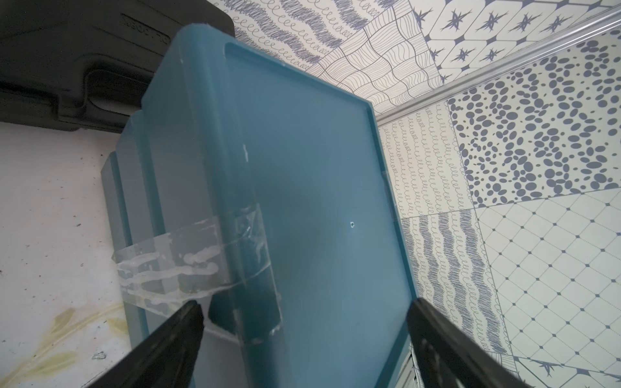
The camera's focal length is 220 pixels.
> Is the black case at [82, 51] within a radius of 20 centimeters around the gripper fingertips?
no
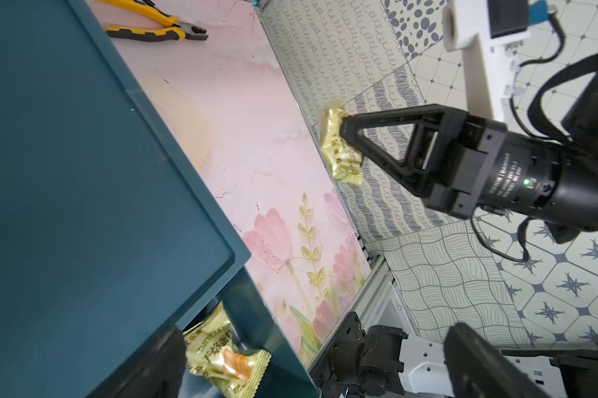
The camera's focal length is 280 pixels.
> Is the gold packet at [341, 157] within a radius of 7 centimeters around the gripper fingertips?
no
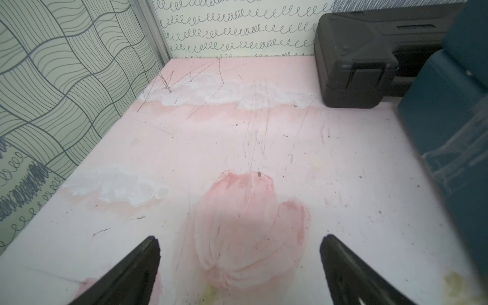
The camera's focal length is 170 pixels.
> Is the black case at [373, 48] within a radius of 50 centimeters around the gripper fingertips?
yes
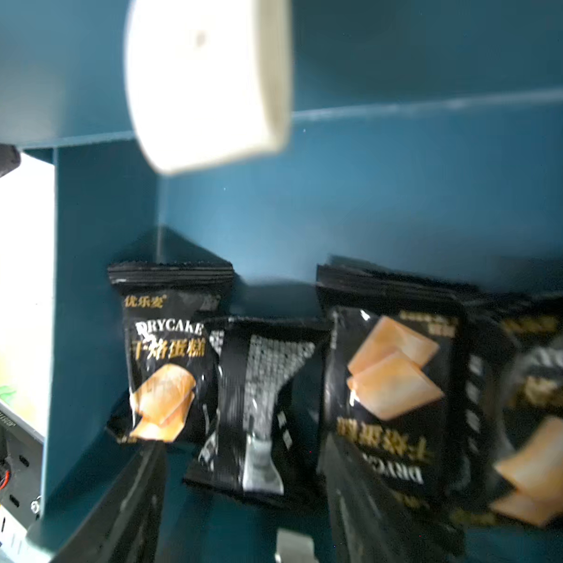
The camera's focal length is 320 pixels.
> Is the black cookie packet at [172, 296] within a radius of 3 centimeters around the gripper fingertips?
no
